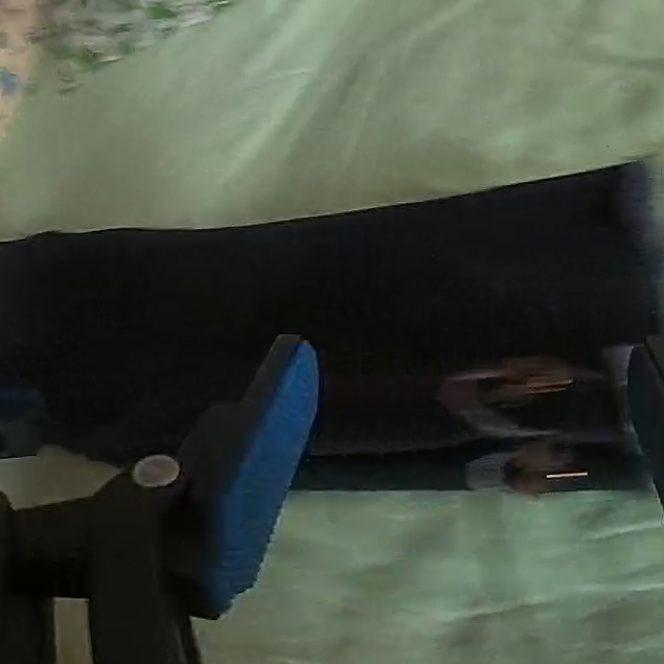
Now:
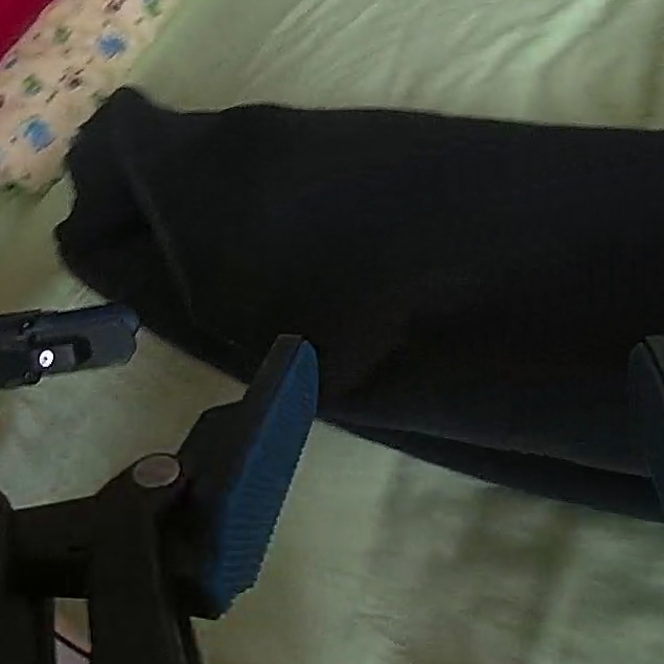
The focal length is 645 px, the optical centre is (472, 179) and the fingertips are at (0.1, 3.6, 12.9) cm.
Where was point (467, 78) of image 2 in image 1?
[182, 196]
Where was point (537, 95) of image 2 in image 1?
[222, 204]
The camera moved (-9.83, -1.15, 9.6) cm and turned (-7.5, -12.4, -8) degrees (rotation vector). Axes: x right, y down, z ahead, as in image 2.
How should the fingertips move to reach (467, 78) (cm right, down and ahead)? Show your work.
Match in image 1: (182, 196)
Lens distortion: too large to triangulate
Estimated depth: about 33.6 cm
Right of the camera = (x - centre x) * depth / focal length = (467 - 472) * 33.6 / 645 = -0.3 cm
Down from the camera = (y - centre y) * depth / focal length = (78 - 179) * 33.6 / 645 = -5.3 cm
Offset = (right, down, depth) - fingertips = (-0.3, -5.3, 33.6) - (0.1, 3.6, 12.9) = (-0.4, -8.9, 20.7) cm
Between the fingers? no
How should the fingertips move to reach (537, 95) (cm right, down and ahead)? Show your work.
Match in image 1: (222, 204)
Lens distortion: too large to triangulate
Estimated depth: about 30.3 cm
Right of the camera = (x - centre x) * depth / focal length = (537 - 472) * 30.3 / 645 = 3.1 cm
Down from the camera = (y - centre y) * depth / focal length = (95 - 179) * 30.3 / 645 = -3.9 cm
Offset = (right, down, depth) - fingertips = (3.1, -3.9, 30.3) - (0.1, 3.6, 12.9) = (3.0, -7.5, 17.4) cm
Between the fingers? no
